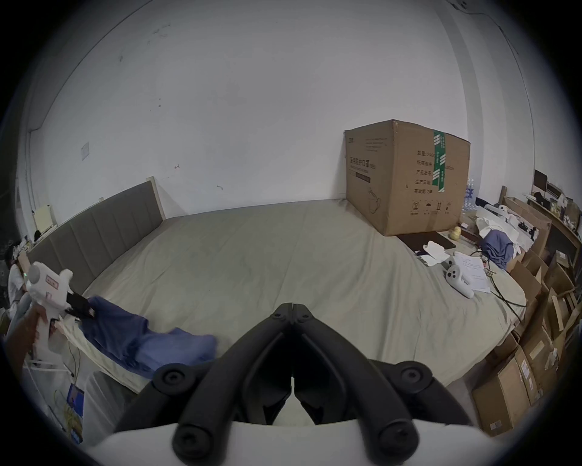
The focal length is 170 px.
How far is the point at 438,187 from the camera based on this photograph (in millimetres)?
584

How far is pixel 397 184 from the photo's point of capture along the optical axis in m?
0.594

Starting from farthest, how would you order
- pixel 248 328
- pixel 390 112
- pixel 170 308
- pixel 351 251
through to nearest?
pixel 390 112 > pixel 351 251 > pixel 170 308 > pixel 248 328

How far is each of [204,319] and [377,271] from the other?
53.0cm

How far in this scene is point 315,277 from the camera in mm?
510

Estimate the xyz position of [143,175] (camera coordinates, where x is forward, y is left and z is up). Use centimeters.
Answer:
(106.2, 125.1, 48.9)

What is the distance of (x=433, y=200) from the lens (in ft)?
2.020

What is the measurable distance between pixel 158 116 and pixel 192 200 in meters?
0.768

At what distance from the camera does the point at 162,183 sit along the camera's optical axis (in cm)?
111.7

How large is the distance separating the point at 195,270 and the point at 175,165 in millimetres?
985

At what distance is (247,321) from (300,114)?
3.855 feet

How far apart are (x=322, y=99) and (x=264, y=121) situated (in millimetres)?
420

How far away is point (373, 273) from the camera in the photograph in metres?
0.495

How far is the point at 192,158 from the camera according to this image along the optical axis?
3.496 feet

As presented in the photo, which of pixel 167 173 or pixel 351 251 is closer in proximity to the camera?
pixel 351 251

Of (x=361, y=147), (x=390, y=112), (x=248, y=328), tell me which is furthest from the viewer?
(x=390, y=112)

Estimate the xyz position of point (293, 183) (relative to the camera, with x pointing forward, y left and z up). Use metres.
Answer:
(1.190, -0.018, 0.352)

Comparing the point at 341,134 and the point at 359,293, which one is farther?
the point at 341,134

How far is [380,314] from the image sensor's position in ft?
1.175

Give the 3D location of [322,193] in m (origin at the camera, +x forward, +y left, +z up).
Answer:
(1.226, -0.231, 0.294)

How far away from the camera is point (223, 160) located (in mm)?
1090

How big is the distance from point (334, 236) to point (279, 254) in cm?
25.2

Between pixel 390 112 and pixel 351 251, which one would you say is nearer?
pixel 351 251
